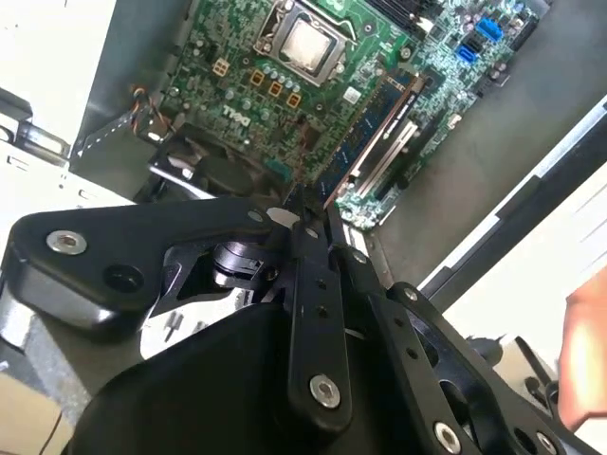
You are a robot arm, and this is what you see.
1. Who is nearer to the camera, the point at <403, 134> or the stick seen at <378, 113>?
stick seen at <378, 113>
2. How far from the camera would you say the point at <561, 203> is? In centimeters, please.
22
3. Checking: how far is the point at <441, 202> from my camera right now? In centimeters, please.
33
4. What's the depth of the point at <480, 100> in this frame? In centimeters, please.
33
